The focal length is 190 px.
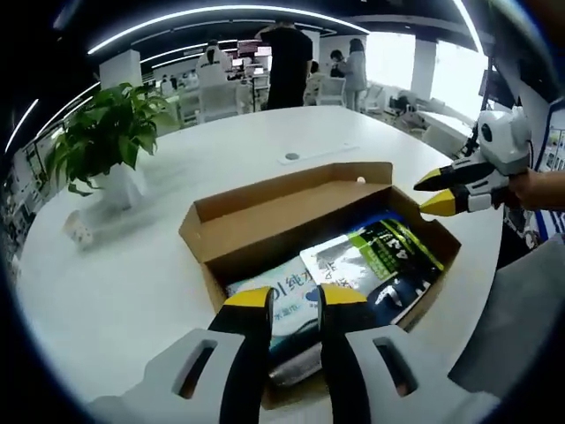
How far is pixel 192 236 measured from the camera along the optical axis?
189 mm

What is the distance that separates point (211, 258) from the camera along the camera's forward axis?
17.1 centimetres

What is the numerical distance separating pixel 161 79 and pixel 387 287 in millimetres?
7064

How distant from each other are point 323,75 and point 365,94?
93.1 centimetres

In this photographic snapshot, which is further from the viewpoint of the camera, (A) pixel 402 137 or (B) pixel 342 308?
(A) pixel 402 137

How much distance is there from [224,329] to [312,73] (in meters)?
3.223

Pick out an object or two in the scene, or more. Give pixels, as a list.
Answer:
- table [132, 283]

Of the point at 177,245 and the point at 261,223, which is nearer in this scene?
the point at 261,223

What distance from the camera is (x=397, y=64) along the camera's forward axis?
318.9cm

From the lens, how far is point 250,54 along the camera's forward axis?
2.453m

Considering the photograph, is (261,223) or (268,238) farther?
(261,223)

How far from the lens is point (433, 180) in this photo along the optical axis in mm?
206

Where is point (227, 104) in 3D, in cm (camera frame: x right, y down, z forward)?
(-72.1, -114.0, 183.6)

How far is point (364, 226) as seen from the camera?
0.240 metres

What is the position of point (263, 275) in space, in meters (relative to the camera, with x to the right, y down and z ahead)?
(-0.029, 0.077, 0.192)

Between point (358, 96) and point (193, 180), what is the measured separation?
9.876 feet

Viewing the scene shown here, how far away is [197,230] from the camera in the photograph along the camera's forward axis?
0.236m

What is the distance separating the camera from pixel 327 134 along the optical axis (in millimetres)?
668
